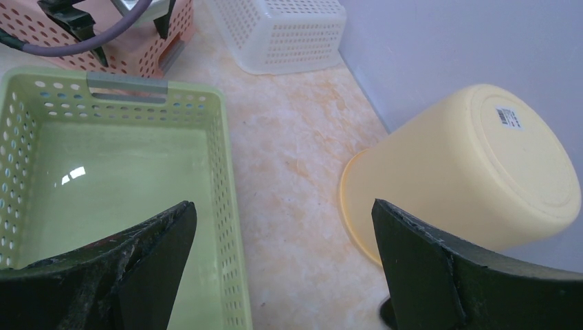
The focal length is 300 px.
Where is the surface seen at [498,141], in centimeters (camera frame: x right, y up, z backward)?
(23.2, 2.9, -33.0)

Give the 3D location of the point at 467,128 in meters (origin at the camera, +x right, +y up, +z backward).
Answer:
(0.191, 0.042, -0.322)

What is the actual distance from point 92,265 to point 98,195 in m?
0.36

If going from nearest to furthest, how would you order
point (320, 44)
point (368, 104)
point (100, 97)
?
point (100, 97), point (320, 44), point (368, 104)

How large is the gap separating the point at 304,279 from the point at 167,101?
30.5 cm

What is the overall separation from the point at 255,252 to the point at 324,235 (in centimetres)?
11.9

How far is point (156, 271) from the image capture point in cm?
10.5

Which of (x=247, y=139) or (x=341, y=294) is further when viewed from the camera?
(x=247, y=139)

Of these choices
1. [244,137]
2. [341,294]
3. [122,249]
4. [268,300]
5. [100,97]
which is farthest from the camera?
[244,137]

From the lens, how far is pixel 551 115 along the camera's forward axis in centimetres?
43.9

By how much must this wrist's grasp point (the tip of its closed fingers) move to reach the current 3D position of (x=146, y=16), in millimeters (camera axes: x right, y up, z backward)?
(-131, 160, -123)

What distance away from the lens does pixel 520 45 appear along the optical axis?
44.6 cm

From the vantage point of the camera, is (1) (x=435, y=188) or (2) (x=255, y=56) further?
(2) (x=255, y=56)

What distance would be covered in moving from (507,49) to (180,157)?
529mm

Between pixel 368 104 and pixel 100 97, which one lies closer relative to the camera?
pixel 100 97

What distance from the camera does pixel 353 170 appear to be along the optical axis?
1.676 feet

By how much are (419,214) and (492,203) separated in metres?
0.08

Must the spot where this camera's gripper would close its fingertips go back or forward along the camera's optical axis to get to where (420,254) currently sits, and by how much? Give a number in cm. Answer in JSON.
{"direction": "back", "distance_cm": 5.2}

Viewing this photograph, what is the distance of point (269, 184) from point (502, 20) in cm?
44.3

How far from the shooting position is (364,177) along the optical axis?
0.46m

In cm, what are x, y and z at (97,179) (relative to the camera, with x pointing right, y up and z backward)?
(-24.9, -1.6, -37.8)

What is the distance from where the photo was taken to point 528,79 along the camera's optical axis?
0.45 meters

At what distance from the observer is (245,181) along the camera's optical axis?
461 millimetres

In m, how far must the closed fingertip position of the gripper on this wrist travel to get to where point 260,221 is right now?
0.30

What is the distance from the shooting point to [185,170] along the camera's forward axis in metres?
0.43

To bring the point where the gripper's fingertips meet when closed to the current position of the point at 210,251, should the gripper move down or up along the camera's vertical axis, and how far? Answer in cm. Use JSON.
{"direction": "down", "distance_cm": 9.3}

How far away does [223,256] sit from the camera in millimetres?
343
